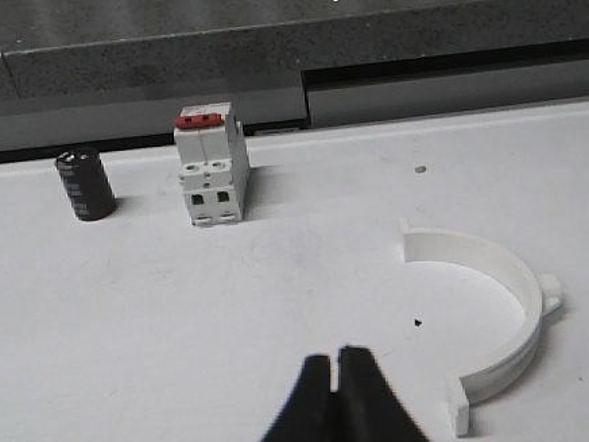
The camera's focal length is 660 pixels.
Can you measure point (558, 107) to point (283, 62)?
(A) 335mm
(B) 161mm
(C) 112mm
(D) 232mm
(D)
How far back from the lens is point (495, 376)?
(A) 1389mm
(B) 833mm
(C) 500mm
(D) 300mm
(D)
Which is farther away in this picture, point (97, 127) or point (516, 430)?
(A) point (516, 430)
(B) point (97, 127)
(B)
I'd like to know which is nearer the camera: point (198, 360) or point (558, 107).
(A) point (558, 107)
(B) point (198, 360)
(B)
